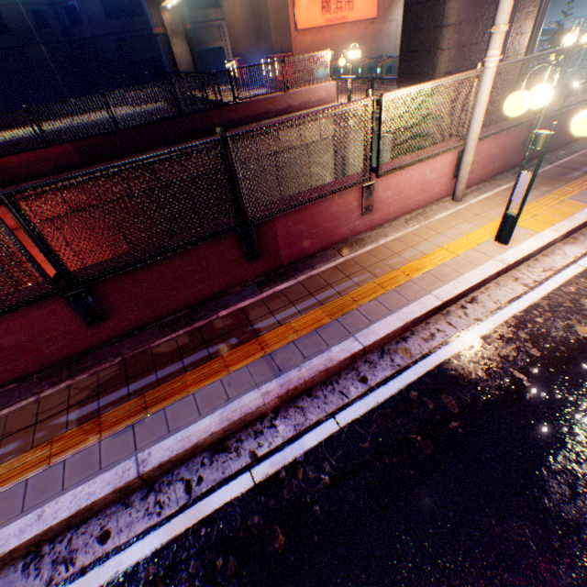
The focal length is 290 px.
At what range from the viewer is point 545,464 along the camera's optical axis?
8.84ft

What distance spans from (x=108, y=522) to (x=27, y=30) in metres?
46.2

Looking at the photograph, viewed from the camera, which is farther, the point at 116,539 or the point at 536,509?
the point at 116,539

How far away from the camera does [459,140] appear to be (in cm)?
559

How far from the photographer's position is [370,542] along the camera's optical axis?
2.44 m

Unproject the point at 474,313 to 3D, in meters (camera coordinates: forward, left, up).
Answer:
(4.12, -2.54, -0.28)

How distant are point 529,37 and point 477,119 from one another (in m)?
3.96

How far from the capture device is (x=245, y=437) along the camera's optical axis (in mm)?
3203

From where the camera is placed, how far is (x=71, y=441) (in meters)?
3.21

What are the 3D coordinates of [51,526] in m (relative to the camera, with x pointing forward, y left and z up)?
(2.64, 2.18, -2.10)

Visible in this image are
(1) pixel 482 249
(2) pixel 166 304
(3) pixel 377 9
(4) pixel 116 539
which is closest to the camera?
(4) pixel 116 539

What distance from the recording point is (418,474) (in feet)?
9.05

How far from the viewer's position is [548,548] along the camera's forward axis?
2.29 meters

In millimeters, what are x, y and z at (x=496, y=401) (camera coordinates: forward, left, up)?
(3180, -2201, -1168)

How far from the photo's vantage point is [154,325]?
4395 mm

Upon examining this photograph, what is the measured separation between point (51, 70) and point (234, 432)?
45.8 m

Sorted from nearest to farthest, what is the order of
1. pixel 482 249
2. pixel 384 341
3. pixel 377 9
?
pixel 384 341 → pixel 482 249 → pixel 377 9

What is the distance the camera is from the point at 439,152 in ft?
17.2

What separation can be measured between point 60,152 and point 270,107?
879 cm

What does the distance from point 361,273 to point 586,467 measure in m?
3.23

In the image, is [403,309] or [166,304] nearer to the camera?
[403,309]

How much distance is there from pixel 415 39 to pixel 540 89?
4.14 metres

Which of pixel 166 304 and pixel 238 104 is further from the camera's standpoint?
pixel 238 104
